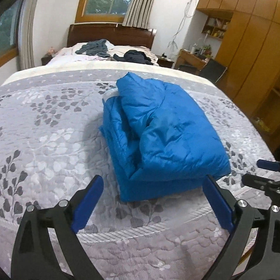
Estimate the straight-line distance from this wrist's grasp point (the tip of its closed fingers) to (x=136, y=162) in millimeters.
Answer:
49

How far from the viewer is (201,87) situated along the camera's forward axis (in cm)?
64.0

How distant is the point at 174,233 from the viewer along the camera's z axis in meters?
0.183

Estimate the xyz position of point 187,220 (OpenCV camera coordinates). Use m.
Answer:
(0.085, 0.150, 0.201)

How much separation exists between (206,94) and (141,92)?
0.516 meters

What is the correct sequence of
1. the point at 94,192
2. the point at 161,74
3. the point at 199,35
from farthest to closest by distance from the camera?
the point at 199,35 → the point at 161,74 → the point at 94,192

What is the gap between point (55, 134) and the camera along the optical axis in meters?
0.273

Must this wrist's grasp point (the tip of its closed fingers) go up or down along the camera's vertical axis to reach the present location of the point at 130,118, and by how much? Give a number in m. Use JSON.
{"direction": "up", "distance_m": 0.070}

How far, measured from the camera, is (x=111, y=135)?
0.709 feet

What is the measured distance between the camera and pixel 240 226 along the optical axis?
46mm

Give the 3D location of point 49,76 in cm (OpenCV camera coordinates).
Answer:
(-42.7, -29.1, 45.5)

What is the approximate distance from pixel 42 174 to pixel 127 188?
18.0 cm

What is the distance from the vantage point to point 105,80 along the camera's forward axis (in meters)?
0.480

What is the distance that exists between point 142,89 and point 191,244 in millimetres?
302

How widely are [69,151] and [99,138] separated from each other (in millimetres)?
76

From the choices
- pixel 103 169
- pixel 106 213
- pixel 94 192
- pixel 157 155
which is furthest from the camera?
pixel 103 169

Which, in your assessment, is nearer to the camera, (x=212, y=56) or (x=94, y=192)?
(x=94, y=192)

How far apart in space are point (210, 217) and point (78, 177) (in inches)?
10.68

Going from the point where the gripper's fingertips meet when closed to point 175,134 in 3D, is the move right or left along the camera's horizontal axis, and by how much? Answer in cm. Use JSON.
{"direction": "right", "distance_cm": 3.7}

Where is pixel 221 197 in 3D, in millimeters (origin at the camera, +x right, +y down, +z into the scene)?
(58, 42, 76)

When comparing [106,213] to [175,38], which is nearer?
[106,213]

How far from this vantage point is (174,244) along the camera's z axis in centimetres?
17.0

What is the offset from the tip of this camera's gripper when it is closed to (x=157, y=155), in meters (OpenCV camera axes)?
(0.007, -0.020, 0.022)

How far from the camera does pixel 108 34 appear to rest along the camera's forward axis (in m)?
1.961

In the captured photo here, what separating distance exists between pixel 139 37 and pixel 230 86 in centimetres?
199.9

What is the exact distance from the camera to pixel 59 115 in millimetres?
316

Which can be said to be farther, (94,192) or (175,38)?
(175,38)
